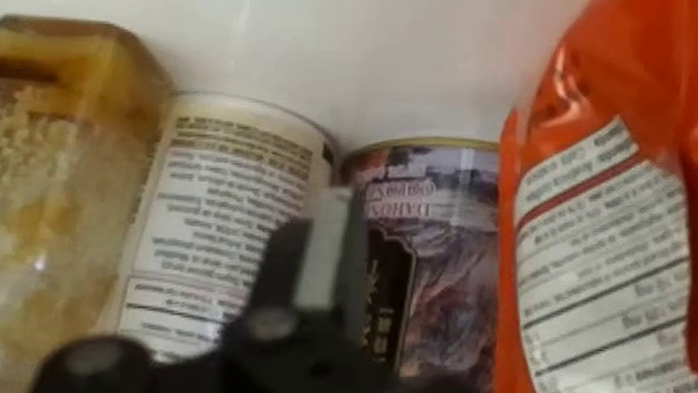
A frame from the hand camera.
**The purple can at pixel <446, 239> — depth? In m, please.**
0.274 meters.

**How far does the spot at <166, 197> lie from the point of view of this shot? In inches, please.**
10.8 inches.

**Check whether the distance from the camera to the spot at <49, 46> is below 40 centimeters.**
Yes.

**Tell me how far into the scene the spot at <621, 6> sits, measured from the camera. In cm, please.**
17.2 centimeters.

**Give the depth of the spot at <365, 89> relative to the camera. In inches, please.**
10.5 inches.

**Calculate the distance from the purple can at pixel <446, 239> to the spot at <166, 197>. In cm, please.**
7.7 centimeters.

